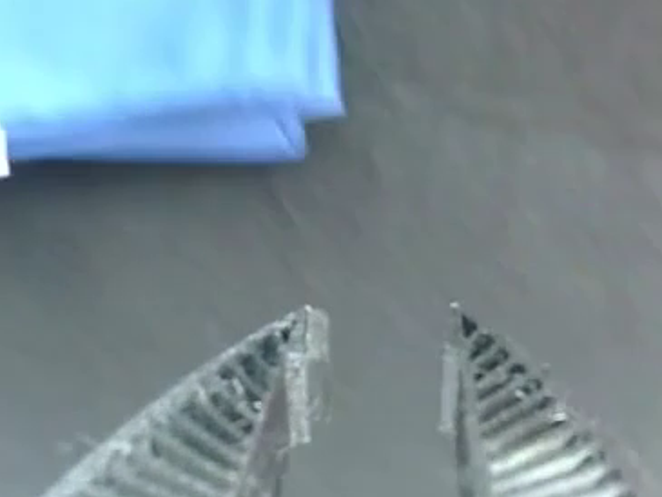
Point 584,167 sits 0.212 meters from the camera.
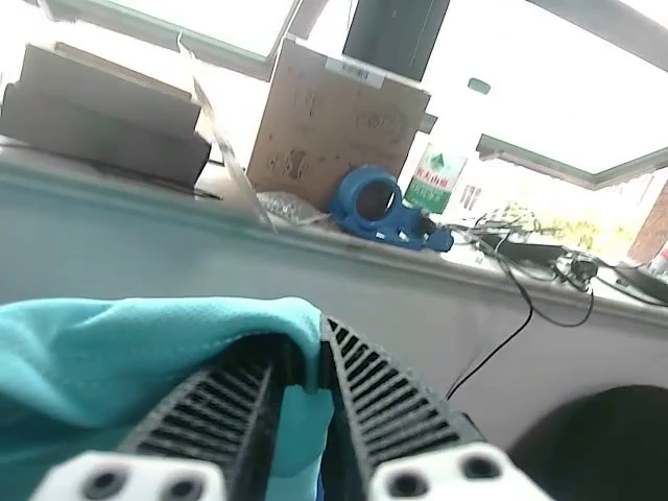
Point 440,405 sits 0.094 meters from the camera.
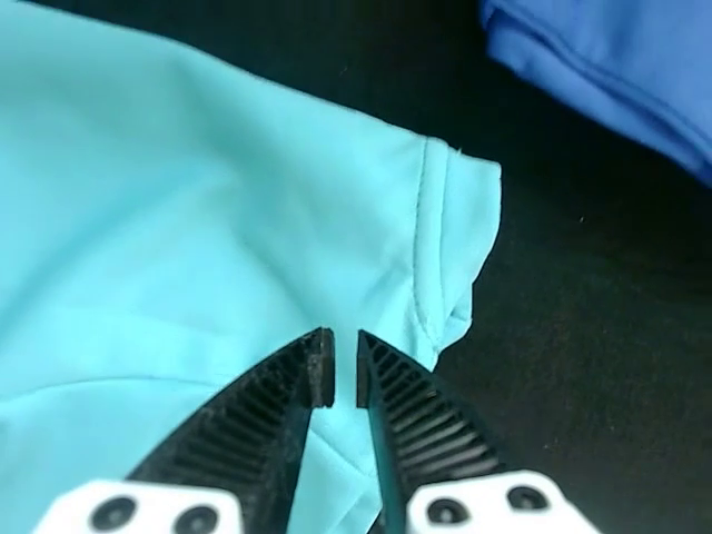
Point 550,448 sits 0.200 meters from the camera.
